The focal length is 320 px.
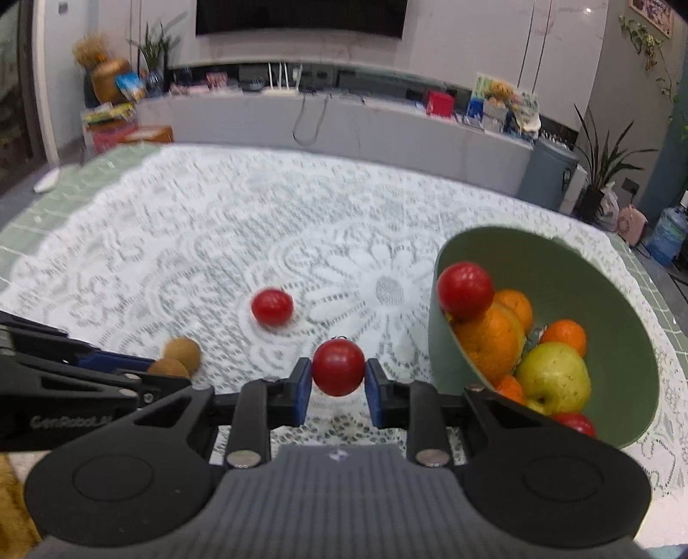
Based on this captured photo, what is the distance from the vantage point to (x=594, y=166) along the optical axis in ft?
4.56

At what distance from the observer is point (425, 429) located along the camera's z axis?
0.07m

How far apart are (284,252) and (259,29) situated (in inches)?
71.42

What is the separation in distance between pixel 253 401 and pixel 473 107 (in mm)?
1958

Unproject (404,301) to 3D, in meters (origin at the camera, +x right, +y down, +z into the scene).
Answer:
(0.059, 0.011, 0.286)

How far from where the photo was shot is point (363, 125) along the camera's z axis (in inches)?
59.95

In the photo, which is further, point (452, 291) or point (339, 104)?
point (339, 104)

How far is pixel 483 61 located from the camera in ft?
4.38

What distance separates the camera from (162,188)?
0.41 m

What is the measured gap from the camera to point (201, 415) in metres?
0.07

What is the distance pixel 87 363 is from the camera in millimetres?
131

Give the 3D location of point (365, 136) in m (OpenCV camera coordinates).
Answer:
(0.138, -0.805, 1.563)

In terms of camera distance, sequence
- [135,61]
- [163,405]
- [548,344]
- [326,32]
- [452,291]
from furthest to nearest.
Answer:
[135,61], [326,32], [548,344], [452,291], [163,405]

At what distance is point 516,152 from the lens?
1.43 meters

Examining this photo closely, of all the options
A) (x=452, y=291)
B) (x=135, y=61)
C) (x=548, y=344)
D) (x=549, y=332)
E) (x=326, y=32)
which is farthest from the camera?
(x=135, y=61)

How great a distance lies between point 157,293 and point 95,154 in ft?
7.37

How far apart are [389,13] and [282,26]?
590mm

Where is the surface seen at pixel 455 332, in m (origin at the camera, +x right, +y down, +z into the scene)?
(0.063, 0.023, 0.167)

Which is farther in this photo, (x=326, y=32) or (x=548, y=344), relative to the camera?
(x=326, y=32)

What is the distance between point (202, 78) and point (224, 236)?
2.11 metres

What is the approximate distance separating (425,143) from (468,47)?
2.189 feet

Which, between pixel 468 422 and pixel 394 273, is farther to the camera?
pixel 394 273

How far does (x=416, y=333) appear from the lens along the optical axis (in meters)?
0.26
